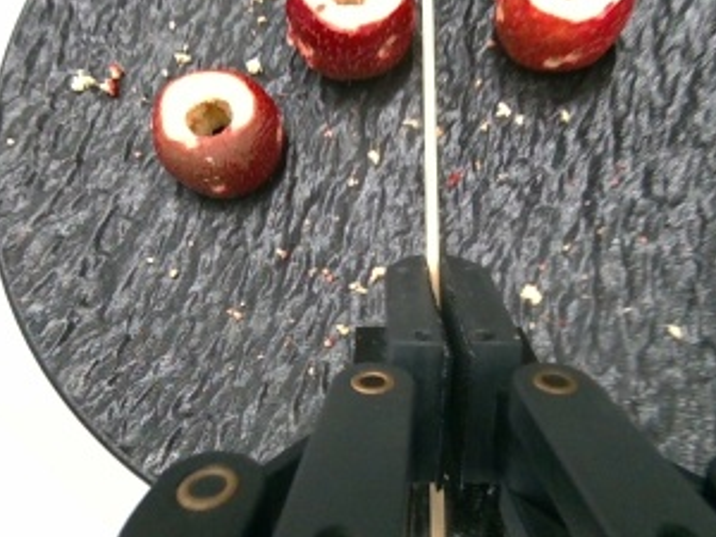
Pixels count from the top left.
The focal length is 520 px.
> i need the depth for the round dark slate plate @ <647, 223>
I need it in cm. Round it.
Around 11 cm.
> How far is the surface at <378, 158> from me, looking through this camera (cm)? Round it.
Close to 13 cm.
> Report the depth value at the surface at <676, 196>. I need it in cm. Round it.
Close to 11 cm.
> Is the surface at <25, 175> out past 8.2 cm from the camera? Answer yes or no.
yes
> Find the distance between the round dark slate plate @ <647, 223> and the surface at <220, 106>. I need it in cm. Round it.
10 cm or so.
